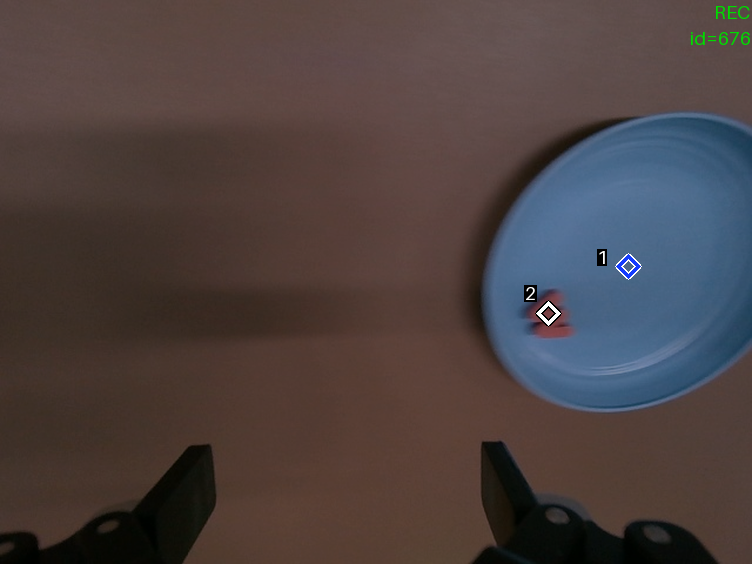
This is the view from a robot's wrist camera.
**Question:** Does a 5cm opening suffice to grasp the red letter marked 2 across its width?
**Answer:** yes

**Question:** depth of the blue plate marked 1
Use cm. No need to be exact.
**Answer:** 30

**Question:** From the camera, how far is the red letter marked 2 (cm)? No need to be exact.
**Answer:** 30

